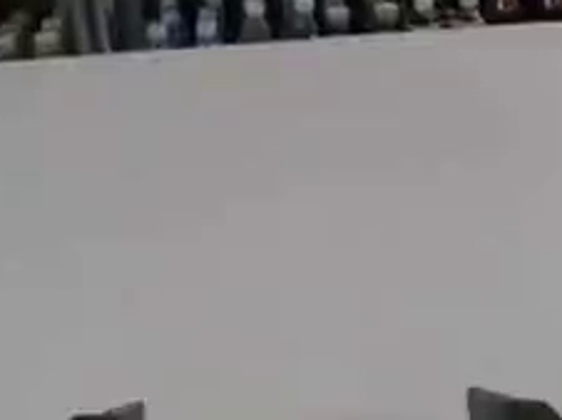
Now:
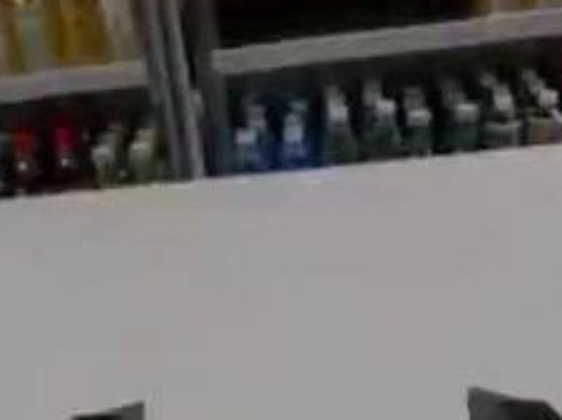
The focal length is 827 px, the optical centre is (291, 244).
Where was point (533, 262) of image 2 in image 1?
[433, 143]
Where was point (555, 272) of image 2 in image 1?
[455, 153]
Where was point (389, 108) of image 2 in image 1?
[307, 4]
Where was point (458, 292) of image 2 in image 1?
[353, 171]
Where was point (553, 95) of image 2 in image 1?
out of view
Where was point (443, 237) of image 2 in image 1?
[343, 117]
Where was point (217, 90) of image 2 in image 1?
out of view
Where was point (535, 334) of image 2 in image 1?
[429, 213]
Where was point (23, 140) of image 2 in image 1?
out of view
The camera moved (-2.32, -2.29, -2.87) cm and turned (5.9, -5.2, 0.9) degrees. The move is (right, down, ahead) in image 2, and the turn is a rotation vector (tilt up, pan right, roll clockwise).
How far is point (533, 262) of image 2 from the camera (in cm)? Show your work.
Match in image 1: (433, 143)
Lens distortion: small
With the camera's turn undone = (433, 143) rotated by (-5.9, 5.2, -0.9) degrees = (509, 225)
Parallax in y = 225 - 262 = -37 px
Pixels from centre = 225 - 244 = -19 px
Depth = (focal length × move down - pixels from centre × move ahead) / parallax = (827 × (-2.29) - (-19) × (-2.87)) / (-37) = (-1893.83 - 54.53) / (-37) = -1948.36 / (-37) = 52.7 cm
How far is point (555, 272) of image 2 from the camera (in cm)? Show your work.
Match in image 1: (455, 153)
Lens distortion: small
With the camera's turn undone = (455, 153) rotated by (-5.9, 5.2, -0.9) degrees = (533, 234)
Parallax in y = 234 - 272 = -38 px
Pixels from centre = 234 - 244 = -10 px
Depth = (focal length × move down - pixels from centre × move ahead) / parallax = (827 × (-2.29) - (-10) × (-2.87)) / (-38) = (-1893.83 - 28.7) / (-38) = -1922.53 / (-38) = 50.6 cm
